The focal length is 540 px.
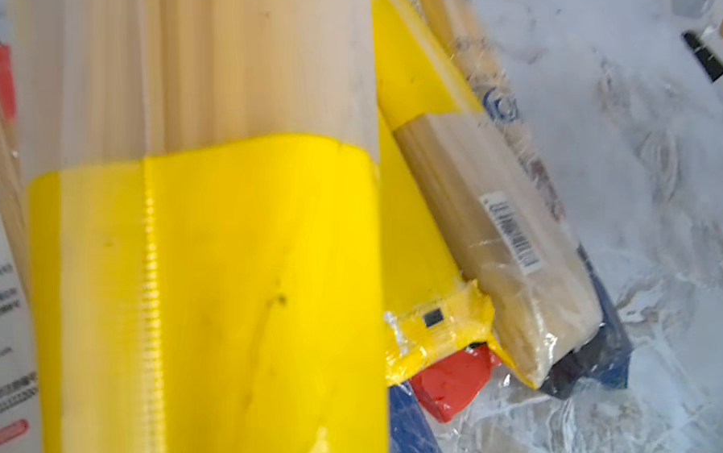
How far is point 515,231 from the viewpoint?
286 mm

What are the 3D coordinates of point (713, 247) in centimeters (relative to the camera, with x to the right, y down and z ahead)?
(25.3, 1.2, 48.5)

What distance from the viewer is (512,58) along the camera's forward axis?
1.438 ft

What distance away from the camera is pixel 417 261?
0.824 ft

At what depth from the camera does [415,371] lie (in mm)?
240

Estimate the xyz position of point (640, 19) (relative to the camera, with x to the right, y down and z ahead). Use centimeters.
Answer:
(24.6, -18.1, 56.4)

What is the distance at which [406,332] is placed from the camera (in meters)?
0.237

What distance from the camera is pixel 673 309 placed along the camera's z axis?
0.431 metres

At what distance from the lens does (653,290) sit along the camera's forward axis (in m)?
0.426

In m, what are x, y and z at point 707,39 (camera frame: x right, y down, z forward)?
(0.340, -0.184, 0.645)

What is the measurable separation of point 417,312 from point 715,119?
0.446 meters

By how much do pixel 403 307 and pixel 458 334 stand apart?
1.14 inches

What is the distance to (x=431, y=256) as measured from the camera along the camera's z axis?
258 mm

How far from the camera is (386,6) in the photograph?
32.1cm
